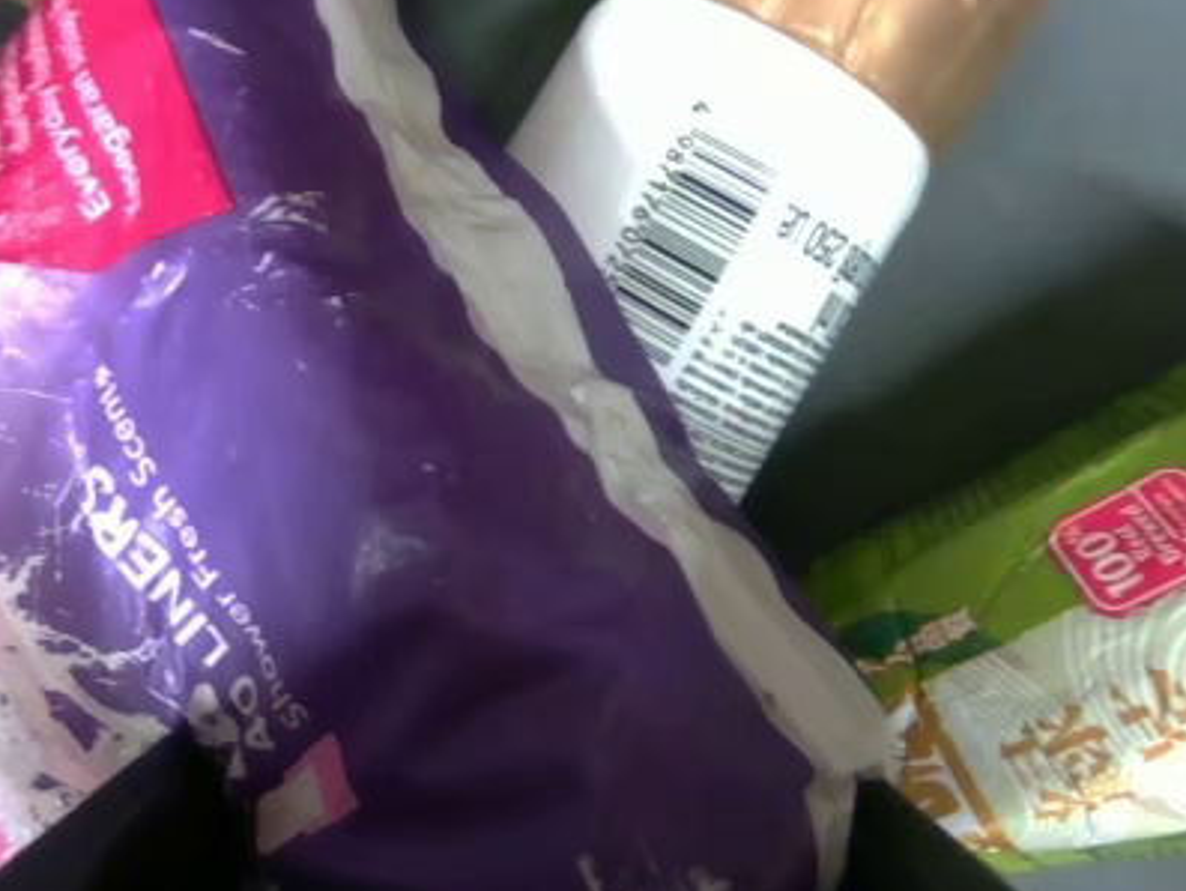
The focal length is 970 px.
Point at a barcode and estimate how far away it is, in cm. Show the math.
Location: (697, 216)
Edges: (634, 217), (723, 271)
Apparent size = √((723 − 634)² + (271 − 217)²) = 104 px
Real size ≈ 1.2 cm
Depth = focal length × real size ÷ apparent size = 970 × 1.2 ÷ 104 = 11.2 cm
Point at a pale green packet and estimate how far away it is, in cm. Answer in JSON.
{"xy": [1136, 626], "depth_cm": 9.7}
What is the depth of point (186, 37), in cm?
9.1
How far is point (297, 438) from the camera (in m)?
0.076
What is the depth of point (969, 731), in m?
0.102
